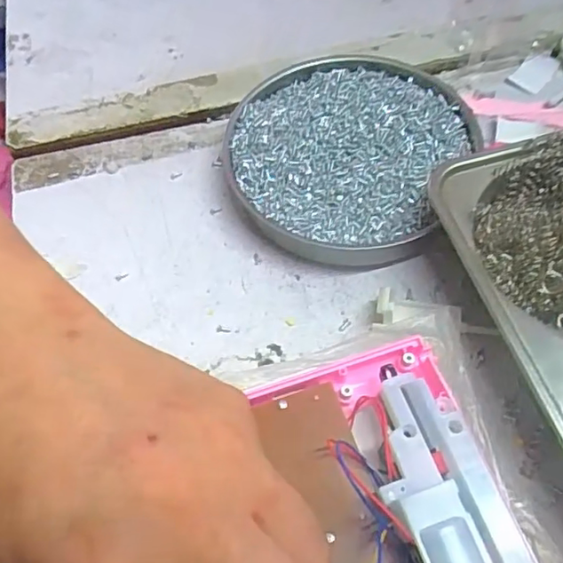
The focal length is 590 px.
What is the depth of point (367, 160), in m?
0.32
